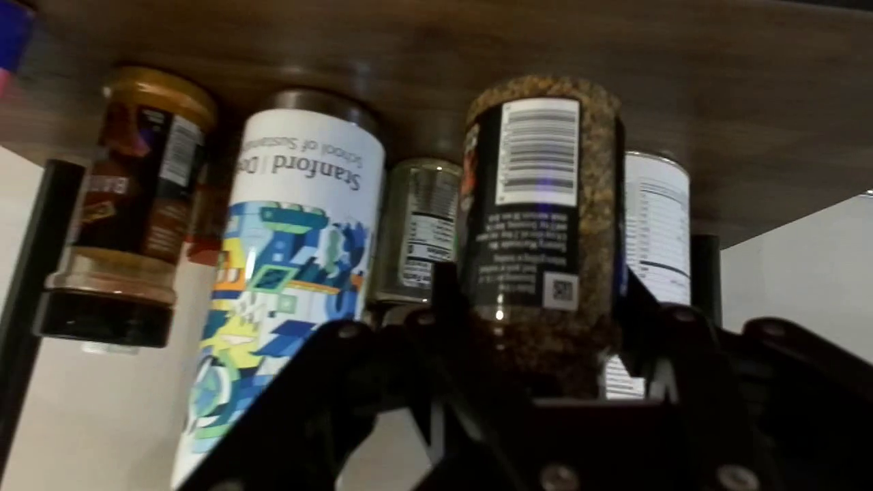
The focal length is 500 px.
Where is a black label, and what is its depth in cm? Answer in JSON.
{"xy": [522, 152], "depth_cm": 14.5}
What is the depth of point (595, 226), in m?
0.139
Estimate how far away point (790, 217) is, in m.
0.364
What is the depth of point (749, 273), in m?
0.567
